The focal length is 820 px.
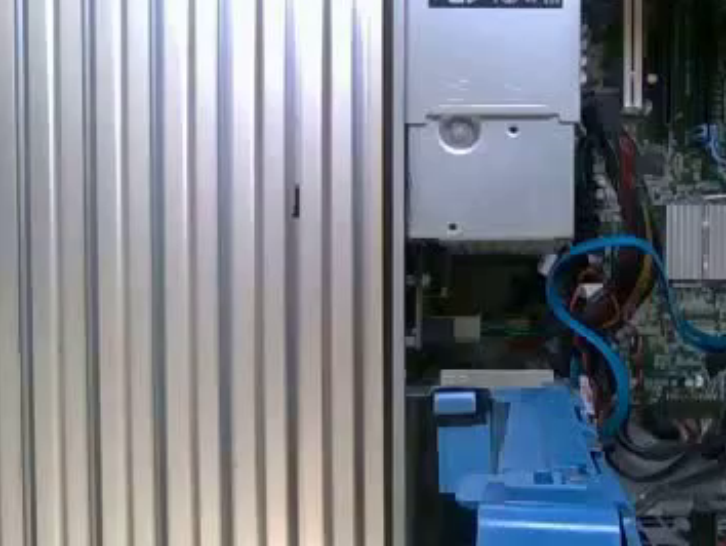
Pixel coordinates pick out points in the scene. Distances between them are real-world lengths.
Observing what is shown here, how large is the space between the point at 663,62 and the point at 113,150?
313mm

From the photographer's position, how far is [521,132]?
0.990ft

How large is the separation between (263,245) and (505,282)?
0.465ft

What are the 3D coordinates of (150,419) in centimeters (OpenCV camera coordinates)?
(-12.1, 8.5, 48.3)

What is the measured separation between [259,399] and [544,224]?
236 millimetres

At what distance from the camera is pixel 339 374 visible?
0.47 metres

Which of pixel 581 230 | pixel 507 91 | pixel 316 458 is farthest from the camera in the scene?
pixel 316 458

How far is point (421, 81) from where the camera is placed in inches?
12.00

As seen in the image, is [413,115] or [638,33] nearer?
[413,115]

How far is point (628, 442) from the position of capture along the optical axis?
43.1 cm

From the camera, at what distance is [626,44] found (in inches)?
16.86

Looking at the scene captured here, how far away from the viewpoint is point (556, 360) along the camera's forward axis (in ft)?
1.29

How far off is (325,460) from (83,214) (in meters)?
0.20

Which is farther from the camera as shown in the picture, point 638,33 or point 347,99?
point 347,99

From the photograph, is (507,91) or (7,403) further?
(7,403)

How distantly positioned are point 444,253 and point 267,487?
203 mm

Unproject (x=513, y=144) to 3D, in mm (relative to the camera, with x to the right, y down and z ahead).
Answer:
(56, -48, 302)

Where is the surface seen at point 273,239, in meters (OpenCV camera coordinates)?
(-0.050, -0.019, 0.481)

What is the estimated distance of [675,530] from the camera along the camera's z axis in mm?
407

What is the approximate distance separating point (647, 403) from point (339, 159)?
0.22m

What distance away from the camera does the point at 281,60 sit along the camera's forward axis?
485 millimetres

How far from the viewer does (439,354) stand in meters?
0.36

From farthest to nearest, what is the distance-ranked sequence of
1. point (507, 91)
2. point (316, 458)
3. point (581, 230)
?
point (316, 458)
point (581, 230)
point (507, 91)
